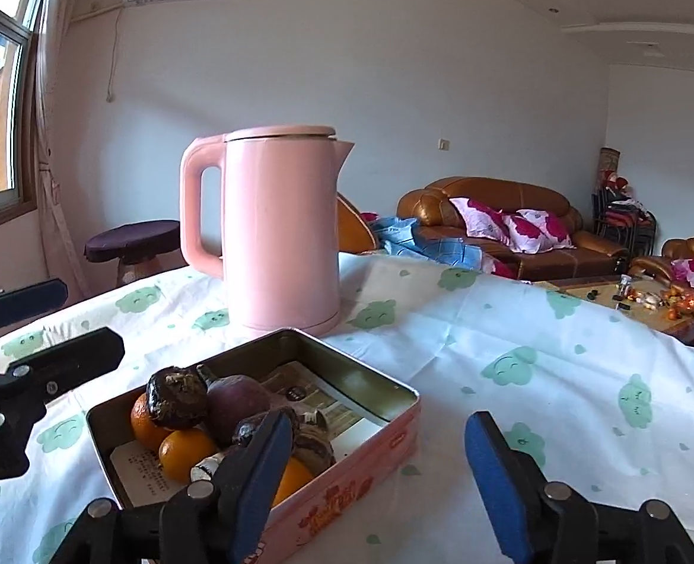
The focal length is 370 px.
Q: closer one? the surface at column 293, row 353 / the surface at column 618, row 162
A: surface at column 293, row 353
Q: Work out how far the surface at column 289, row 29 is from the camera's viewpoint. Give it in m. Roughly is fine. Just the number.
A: 2.1
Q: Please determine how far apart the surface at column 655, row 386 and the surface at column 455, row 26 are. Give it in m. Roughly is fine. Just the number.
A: 3.3
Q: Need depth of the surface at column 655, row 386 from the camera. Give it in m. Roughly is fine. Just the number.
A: 0.3
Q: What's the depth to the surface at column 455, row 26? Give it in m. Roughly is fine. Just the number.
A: 2.5
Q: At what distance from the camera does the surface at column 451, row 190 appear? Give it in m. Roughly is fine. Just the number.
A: 2.7
